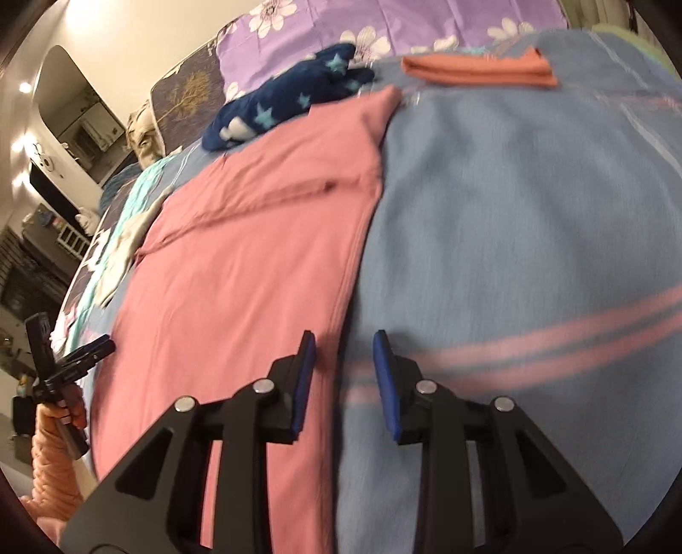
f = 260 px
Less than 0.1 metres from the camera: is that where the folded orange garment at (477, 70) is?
Nope
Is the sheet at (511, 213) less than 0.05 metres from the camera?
Nope
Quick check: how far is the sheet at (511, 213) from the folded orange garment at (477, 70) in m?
0.213 metres
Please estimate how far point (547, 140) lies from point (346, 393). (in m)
0.216 metres
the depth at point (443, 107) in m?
0.212 metres
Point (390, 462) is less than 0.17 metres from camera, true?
Yep
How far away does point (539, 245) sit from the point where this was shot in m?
0.107 metres
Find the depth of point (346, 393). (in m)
0.116 metres
